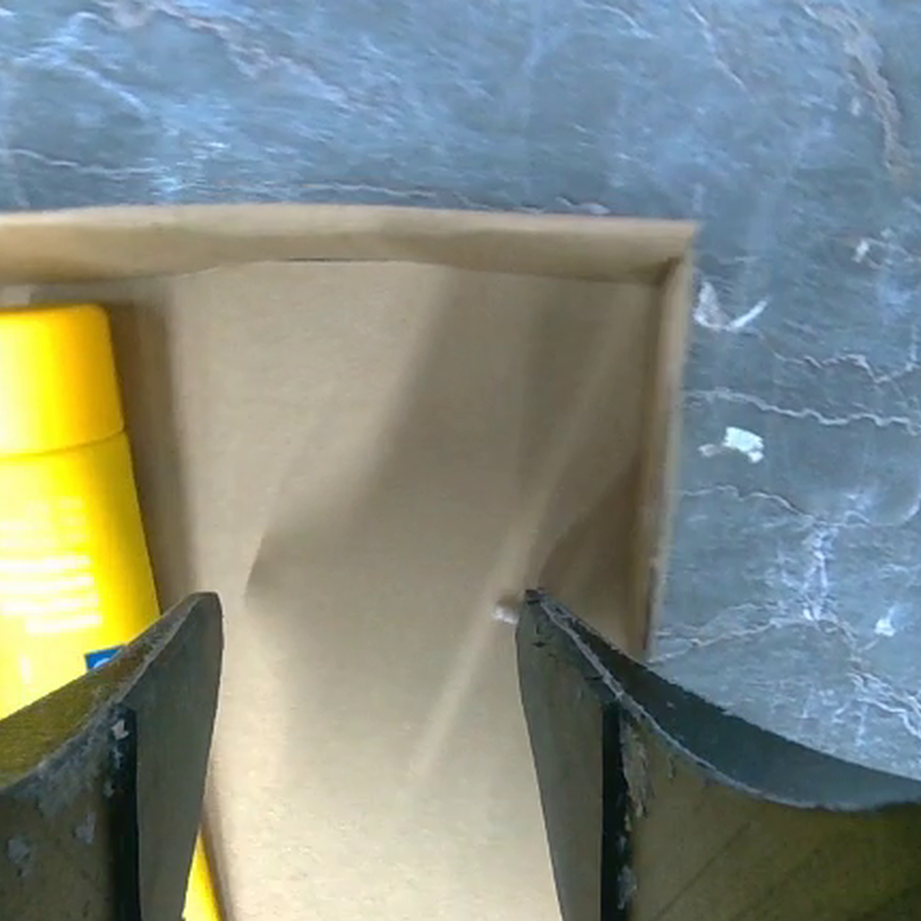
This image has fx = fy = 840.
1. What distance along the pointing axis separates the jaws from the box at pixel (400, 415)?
That'd be 1.4 inches.
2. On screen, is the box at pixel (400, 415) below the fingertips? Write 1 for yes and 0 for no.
0.
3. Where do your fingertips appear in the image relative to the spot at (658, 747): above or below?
In the image, the fingertips are above the spot at (658, 747).
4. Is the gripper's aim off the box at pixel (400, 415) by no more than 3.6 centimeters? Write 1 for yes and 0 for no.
1
